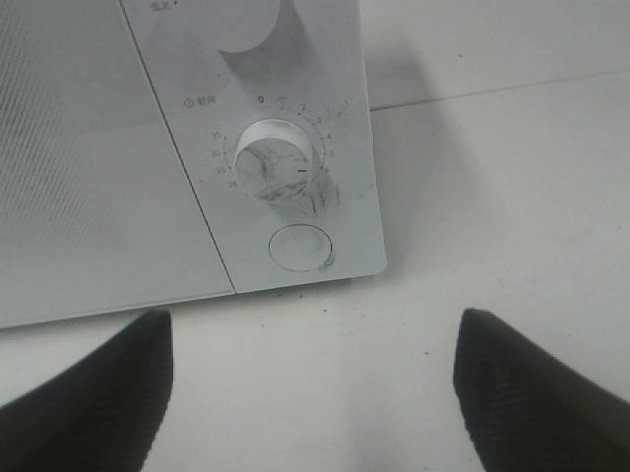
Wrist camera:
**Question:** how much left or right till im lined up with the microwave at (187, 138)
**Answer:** Left 5.8 cm.

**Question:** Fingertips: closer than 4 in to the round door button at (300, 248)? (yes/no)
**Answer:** No.

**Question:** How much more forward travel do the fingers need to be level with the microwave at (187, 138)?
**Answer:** Around 13.2 cm.

